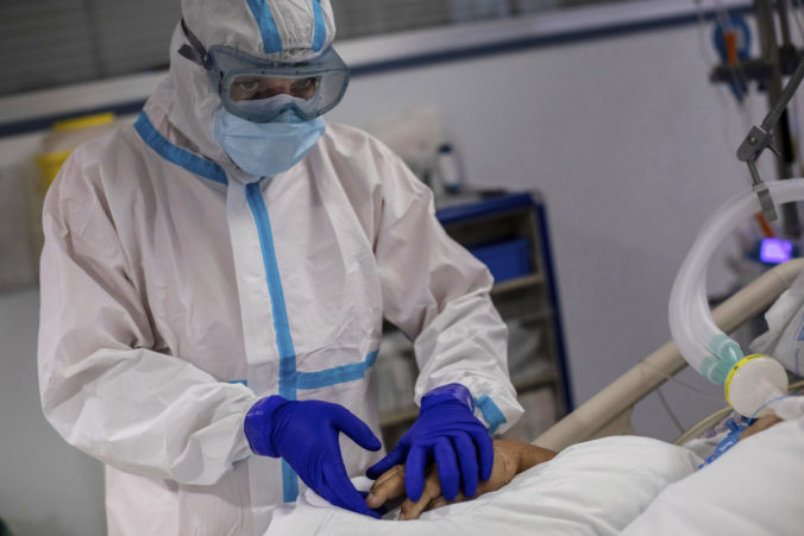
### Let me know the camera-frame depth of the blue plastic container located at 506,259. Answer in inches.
119.6in.

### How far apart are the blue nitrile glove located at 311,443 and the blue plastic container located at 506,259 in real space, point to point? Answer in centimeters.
138.0cm.

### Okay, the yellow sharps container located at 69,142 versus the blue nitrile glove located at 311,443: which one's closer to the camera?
The blue nitrile glove.

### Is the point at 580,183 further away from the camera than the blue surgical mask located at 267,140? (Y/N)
Y.

